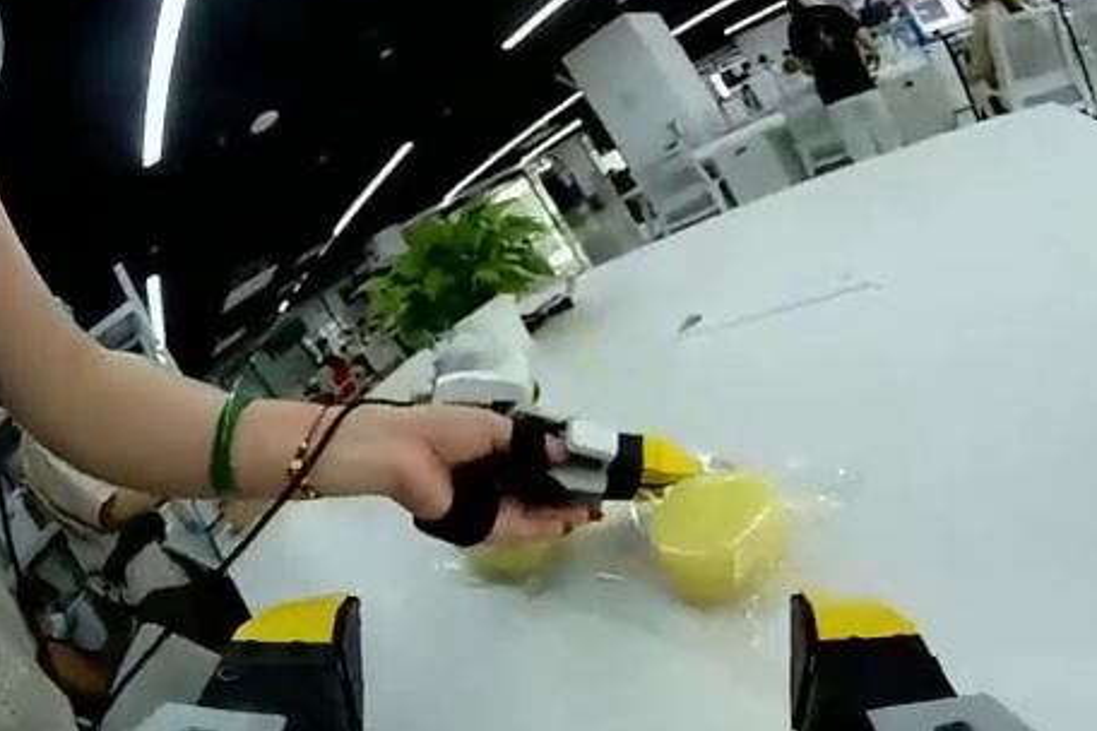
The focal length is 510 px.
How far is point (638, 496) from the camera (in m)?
0.330
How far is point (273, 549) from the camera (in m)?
0.863
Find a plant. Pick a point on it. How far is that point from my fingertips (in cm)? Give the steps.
Where the fingertips would meet: pixel (616, 586), depth ≈ 12.8 cm
Plant: pixel (470, 256), depth ≈ 89.1 cm
Ahead = object depth − fingertip depth = 89.1 − 12.8 = 76.3 cm
Right of the fingertips ≈ -19.9 cm
Down from the fingertips ≈ -27.9 cm
Distance = √(ahead² + right² + down²) = √(76.3² + (-19.9)² + (-27.9)²) = 83.6 cm
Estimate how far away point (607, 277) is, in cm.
121.0
